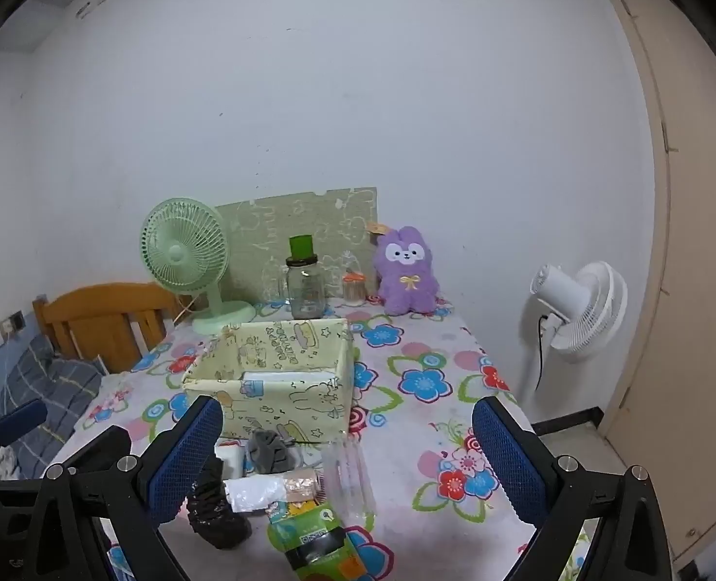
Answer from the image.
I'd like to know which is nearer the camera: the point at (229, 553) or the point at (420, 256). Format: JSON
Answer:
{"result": "point at (229, 553)"}
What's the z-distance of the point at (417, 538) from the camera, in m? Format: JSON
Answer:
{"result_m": 0.197}
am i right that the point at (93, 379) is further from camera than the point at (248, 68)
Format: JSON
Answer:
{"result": true}
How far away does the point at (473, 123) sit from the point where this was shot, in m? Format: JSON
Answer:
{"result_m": 0.662}
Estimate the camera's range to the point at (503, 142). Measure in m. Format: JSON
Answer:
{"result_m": 0.677}
